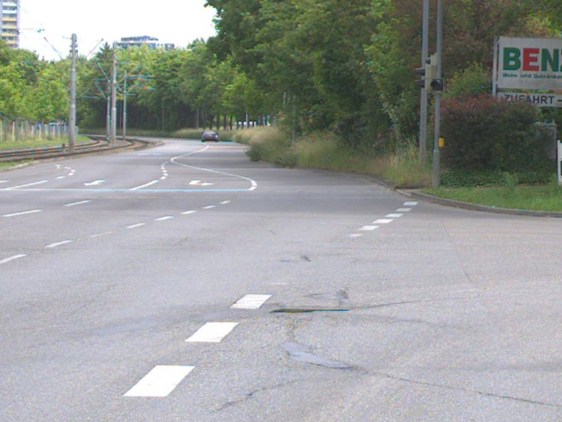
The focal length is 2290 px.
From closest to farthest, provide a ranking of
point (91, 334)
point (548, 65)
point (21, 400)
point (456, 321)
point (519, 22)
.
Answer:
point (21, 400)
point (91, 334)
point (456, 321)
point (548, 65)
point (519, 22)

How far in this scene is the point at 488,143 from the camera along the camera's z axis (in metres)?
53.3

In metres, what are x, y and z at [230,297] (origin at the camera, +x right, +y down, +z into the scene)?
(-0.44, 0.75, 20.01)

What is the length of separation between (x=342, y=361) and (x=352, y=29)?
55209 millimetres

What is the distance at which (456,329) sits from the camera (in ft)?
57.4

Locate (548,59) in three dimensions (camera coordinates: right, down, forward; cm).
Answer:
(644, -362, 5497)

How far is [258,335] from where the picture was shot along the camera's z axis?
16.6 metres

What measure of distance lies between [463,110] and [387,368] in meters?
39.7

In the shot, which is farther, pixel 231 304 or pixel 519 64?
pixel 519 64

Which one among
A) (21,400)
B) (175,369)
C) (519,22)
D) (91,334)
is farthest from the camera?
(519,22)

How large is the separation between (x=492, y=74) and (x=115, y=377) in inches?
1670

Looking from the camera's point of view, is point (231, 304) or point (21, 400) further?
point (231, 304)

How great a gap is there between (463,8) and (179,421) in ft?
131

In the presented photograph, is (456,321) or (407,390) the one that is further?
(456,321)

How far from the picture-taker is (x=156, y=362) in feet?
47.9

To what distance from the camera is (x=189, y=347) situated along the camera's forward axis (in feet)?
51.0

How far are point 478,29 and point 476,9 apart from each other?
136 centimetres

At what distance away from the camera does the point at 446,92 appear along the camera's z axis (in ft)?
168

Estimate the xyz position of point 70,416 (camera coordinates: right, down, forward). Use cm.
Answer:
(-110, 107, 1215)

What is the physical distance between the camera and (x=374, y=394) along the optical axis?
13186 millimetres

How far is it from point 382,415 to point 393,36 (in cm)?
4867

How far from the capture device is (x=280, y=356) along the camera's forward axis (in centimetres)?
1527

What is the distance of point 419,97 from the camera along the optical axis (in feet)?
205
